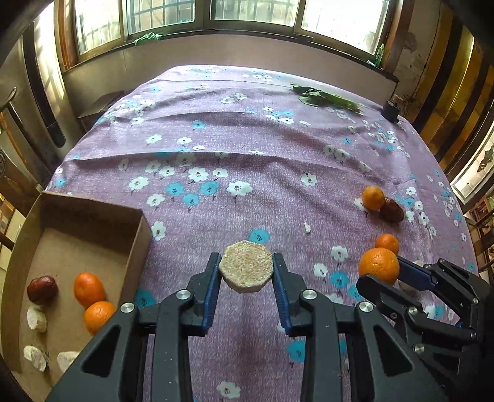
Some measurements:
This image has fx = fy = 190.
Which side is the cardboard box at (140, 230) on compared to the floral cloth at (235, 130) in the image, right or left? -> left
Horizontally, relative to the round sesame cake, is the cardboard box at (140, 230) left or right in the picture? -> left
Compared with the floral cloth at (235, 130), is the cardboard box at (140, 230) down or up in the picture? -> down
With respect to the floral cloth at (235, 130), does the round sesame cake appear down or up in the frame? -> down
To get to the round sesame cake, which way along the depth axis does the floral cloth at (235, 130) move, closer to the camera or farther from it? -> closer
Is the round sesame cake wider than 0.02m across? Return a boolean. -> true
compared to the floral cloth at (235, 130), is the cardboard box at (140, 230) closer to or farther from the camera? -> closer
